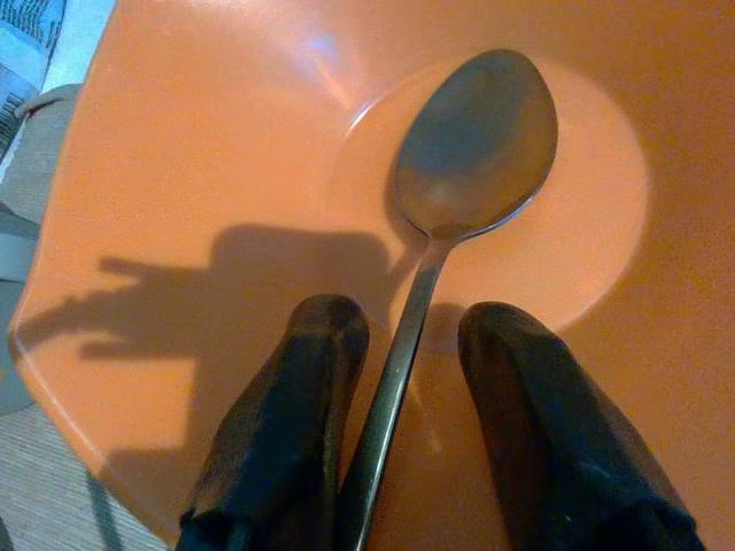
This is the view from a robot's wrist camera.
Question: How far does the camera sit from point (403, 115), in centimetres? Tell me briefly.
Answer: Looking through the camera, point (403, 115) is about 14.9cm away.

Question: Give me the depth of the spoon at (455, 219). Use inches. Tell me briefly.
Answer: In camera coordinates, the spoon at (455, 219) has a depth of 5.1in.

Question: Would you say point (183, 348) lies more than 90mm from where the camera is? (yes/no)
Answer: Yes

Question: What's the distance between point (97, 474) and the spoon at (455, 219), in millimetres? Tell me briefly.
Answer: The segment joining point (97, 474) and the spoon at (455, 219) has a length of 105mm.

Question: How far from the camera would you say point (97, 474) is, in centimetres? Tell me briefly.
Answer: The z-distance from the camera to point (97, 474) is 10.0cm.

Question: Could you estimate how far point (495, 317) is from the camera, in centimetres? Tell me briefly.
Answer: In camera coordinates, point (495, 317) has a depth of 9.0cm.

